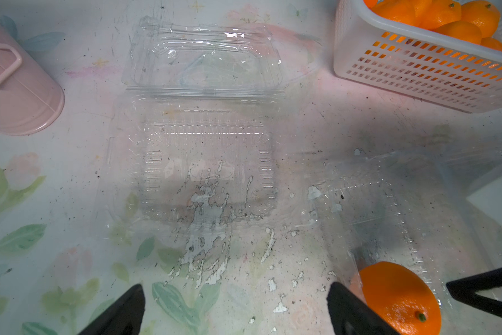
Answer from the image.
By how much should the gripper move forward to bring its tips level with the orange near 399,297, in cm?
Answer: 5.2 centimetres.
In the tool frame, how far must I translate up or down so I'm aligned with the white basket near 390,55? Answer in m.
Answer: 0.114 metres up.
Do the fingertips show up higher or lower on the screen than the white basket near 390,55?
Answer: Lower.
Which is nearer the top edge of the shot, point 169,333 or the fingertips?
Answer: The fingertips.
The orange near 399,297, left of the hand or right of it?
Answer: Right.
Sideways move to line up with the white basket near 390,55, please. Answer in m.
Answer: 0.217 metres right.
